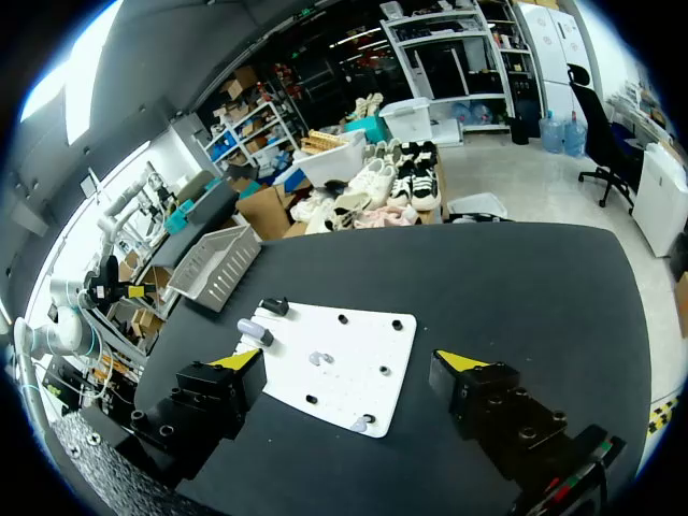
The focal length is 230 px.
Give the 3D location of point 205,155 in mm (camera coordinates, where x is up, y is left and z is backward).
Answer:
(2566, 3192, -3861)

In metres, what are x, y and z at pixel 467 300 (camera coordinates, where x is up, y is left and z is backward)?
(-0.040, -0.155, -0.267)

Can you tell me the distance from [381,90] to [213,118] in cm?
355.1

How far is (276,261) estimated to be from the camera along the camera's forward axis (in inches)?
20.32

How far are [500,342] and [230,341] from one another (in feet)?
1.510

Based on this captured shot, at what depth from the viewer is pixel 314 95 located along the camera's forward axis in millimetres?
2899

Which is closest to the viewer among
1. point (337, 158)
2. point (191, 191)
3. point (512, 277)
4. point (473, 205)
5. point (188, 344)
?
point (512, 277)

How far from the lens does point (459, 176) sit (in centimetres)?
176.4

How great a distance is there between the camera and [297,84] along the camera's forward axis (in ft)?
8.780

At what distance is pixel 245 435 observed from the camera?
25.0cm

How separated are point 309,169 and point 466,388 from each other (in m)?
1.363

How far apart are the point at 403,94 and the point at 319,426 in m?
3.569

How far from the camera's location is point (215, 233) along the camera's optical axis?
0.668 metres

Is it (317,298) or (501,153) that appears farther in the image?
(501,153)

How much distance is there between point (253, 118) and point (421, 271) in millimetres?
3986

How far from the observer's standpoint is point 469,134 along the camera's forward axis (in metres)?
2.285

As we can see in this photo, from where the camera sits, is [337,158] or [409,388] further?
[337,158]

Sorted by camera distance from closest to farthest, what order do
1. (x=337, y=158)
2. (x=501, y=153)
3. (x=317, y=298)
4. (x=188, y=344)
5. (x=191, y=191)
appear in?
(x=317, y=298)
(x=188, y=344)
(x=337, y=158)
(x=501, y=153)
(x=191, y=191)

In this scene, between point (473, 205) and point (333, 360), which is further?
point (473, 205)

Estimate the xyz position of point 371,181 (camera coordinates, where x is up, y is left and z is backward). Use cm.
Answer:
(39.1, -10.0, -94.2)

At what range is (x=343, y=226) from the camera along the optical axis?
0.871 m

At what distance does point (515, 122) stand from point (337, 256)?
2815 mm

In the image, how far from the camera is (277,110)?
269.3 centimetres
